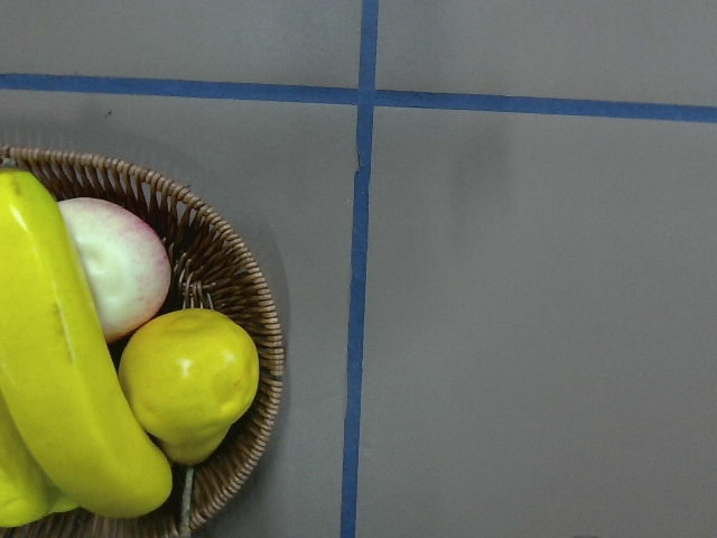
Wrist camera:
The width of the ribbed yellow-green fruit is 6.6 cm.
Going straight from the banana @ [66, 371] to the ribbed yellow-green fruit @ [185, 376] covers 5.2 cm.
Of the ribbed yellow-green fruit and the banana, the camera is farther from the ribbed yellow-green fruit.
